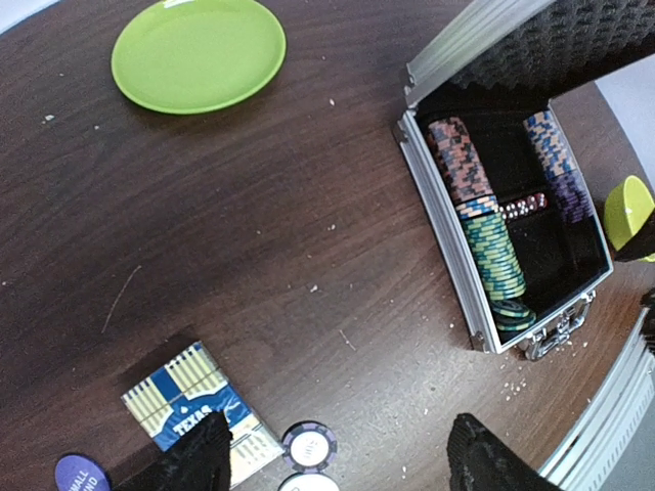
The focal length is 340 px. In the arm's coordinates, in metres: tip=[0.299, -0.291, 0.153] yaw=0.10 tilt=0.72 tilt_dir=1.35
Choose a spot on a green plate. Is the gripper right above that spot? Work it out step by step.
Green plate: pixel (189, 56)
Where the gripper would land: (285, 381)
Error right in the image ~ -0.102 m
Error up in the image ~ 0.255 m
Image right, in the arm's axes = (cos(yaw), sin(yaw)) = (cos(0.10), sin(0.10)) = (0.995, 0.100)
Image up, in the arm's axes = (-sin(yaw), cos(yaw)) = (-0.100, 0.995)
Move = error right * image right + error up * image up = -0.102 * (0.995, 0.100) + 0.255 * (-0.100, 0.995) = (-0.127, 0.244) m
Target = tip + move = (0.299, -0.291) + (-0.127, 0.244) = (0.172, -0.047) m
Distance to move = sqrt((-0.127)**2 + 0.244**2) = 0.275 m
Lined up (within 0.02 m)? 0.275 >= 0.02, so no
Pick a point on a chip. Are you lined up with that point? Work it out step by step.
Chip: pixel (310, 442)
Where the gripper would land: (285, 381)
Error right in the image ~ 0.017 m
Error up in the image ~ -0.045 m
Image right, in the arm's axes = (cos(yaw), sin(yaw)) = (cos(0.10), sin(0.10)) = (0.995, 0.100)
Image up, in the arm's axes = (-sin(yaw), cos(yaw)) = (-0.100, 0.995)
Move = error right * image right + error up * image up = 0.017 * (0.995, 0.100) + (-0.045) * (-0.100, 0.995) = (0.021, -0.043) m
Target = tip + move = (0.299, -0.291) + (0.021, -0.043) = (0.320, -0.334) m
Distance to move = sqrt(0.021**2 + (-0.043)**2) = 0.048 m
Lined up (within 0.02 m)? 0.048 >= 0.02, so no
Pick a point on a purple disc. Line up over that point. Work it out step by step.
Purple disc: pixel (76, 471)
Where the gripper would land: (285, 381)
Error right in the image ~ -0.158 m
Error up in the image ~ -0.082 m
Image right, in the arm's axes = (cos(yaw), sin(yaw)) = (cos(0.10), sin(0.10)) = (0.995, 0.100)
Image up, in the arm's axes = (-sin(yaw), cos(yaw)) = (-0.100, 0.995)
Move = error right * image right + error up * image up = -0.158 * (0.995, 0.100) + (-0.082) * (-0.100, 0.995) = (-0.149, -0.097) m
Target = tip + move = (0.299, -0.291) + (-0.149, -0.097) = (0.150, -0.388) m
Distance to move = sqrt((-0.149)**2 + (-0.097)**2) = 0.178 m
Lined up before moving (within 0.02 m)? 0.178 >= 0.02, so no
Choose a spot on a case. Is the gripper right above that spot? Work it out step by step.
Case: pixel (508, 55)
Where the gripper would land: (285, 381)
Error right in the image ~ 0.143 m
Error up in the image ~ 0.232 m
Image right, in the arm's axes = (cos(yaw), sin(yaw)) = (cos(0.10), sin(0.10)) = (0.995, 0.100)
Image up, in the arm's axes = (-sin(yaw), cos(yaw)) = (-0.100, 0.995)
Move = error right * image right + error up * image up = 0.143 * (0.995, 0.100) + 0.232 * (-0.100, 0.995) = (0.119, 0.245) m
Target = tip + move = (0.299, -0.291) + (0.119, 0.245) = (0.418, -0.046) m
Distance to move = sqrt(0.119**2 + 0.245**2) = 0.272 m
Lined up (within 0.02 m)? 0.272 >= 0.02, so no
